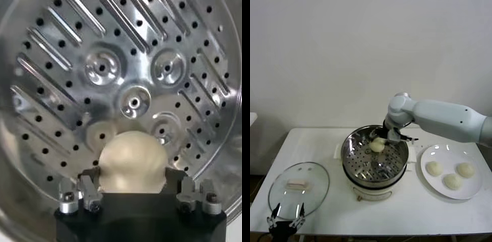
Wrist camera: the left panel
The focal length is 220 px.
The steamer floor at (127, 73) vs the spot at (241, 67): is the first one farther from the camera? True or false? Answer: false
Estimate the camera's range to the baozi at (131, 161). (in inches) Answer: 8.9 in
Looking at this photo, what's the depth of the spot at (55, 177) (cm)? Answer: 24.0 cm
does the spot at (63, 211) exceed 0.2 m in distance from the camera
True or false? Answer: false
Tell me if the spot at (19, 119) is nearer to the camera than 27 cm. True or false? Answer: true
